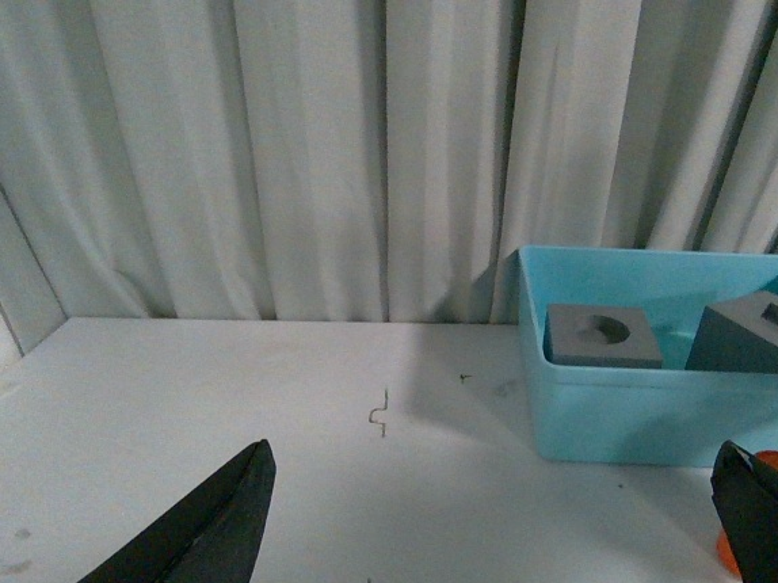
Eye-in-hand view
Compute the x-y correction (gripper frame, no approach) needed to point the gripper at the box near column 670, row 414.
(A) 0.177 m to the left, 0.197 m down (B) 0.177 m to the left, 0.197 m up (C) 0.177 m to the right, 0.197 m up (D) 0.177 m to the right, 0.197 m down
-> (D) 0.177 m to the right, 0.197 m down
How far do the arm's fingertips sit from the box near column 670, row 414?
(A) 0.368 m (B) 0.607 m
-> (A) 0.368 m
